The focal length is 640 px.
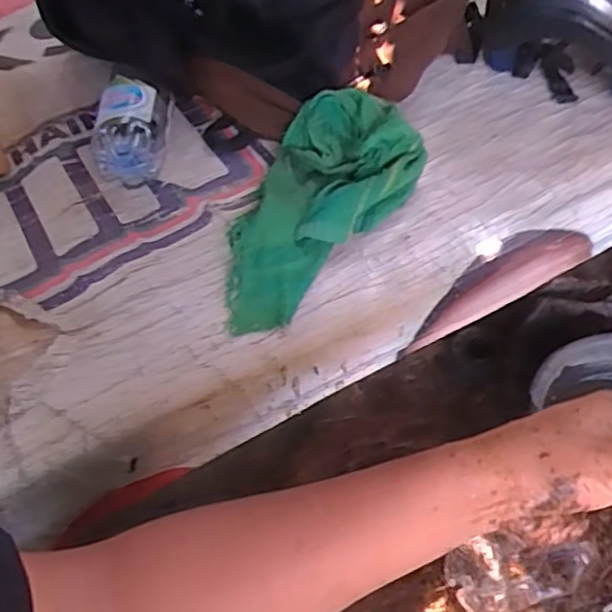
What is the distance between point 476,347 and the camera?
101.5 centimetres

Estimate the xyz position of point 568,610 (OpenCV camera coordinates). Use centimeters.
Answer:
(30.6, 35.5, 74.7)

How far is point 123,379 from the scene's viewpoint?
610 mm

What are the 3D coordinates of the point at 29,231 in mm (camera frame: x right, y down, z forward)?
(-319, -86, 741)

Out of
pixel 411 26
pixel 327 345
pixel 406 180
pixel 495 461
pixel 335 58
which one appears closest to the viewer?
pixel 495 461

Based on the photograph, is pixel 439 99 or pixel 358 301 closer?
pixel 358 301

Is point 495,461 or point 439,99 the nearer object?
point 495,461

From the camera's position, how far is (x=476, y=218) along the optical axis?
72.0cm

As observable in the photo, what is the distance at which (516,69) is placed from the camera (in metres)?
0.877

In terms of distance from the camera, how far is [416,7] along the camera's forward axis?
935mm

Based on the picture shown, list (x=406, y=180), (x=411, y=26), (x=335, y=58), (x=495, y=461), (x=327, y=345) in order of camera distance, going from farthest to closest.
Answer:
(x=411, y=26) > (x=335, y=58) > (x=406, y=180) > (x=327, y=345) > (x=495, y=461)

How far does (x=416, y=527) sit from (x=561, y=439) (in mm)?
91

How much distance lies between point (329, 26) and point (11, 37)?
55.1 centimetres

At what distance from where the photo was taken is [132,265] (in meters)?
0.697

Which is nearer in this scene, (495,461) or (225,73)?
(495,461)

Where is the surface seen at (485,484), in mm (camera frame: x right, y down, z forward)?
(96, 95, 343)

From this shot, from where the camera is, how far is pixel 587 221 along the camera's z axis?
742 millimetres

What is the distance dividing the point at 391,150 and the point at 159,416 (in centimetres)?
37.5

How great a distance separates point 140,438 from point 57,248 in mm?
259

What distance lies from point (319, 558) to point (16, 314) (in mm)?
453

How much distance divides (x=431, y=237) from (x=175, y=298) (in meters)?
0.285

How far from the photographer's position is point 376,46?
2.804ft

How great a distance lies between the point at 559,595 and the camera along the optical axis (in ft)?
2.454
